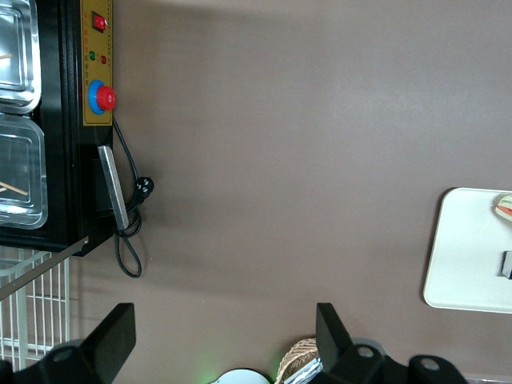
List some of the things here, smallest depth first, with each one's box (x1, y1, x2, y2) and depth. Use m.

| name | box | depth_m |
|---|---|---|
| black machine | [0, 303, 466, 384] | 0.103 |
| black machine | [0, 0, 115, 255] | 0.468 |
| clear plastic container | [0, 115, 48, 230] | 0.489 |
| gray plastic object | [98, 146, 129, 230] | 0.526 |
| white tray | [424, 188, 512, 313] | 0.605 |
| wicker basket | [275, 338, 318, 384] | 0.633 |
| white wire rack | [0, 247, 70, 371] | 0.699 |

